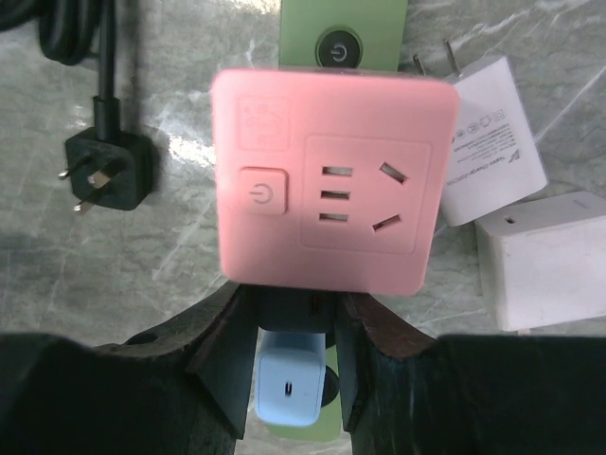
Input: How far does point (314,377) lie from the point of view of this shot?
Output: Roughly 14.7 cm from the viewpoint.
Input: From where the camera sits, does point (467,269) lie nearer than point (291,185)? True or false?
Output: False
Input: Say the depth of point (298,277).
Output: Its depth is about 10.8 cm.
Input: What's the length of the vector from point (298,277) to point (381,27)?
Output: Straight line: 9.4 cm.
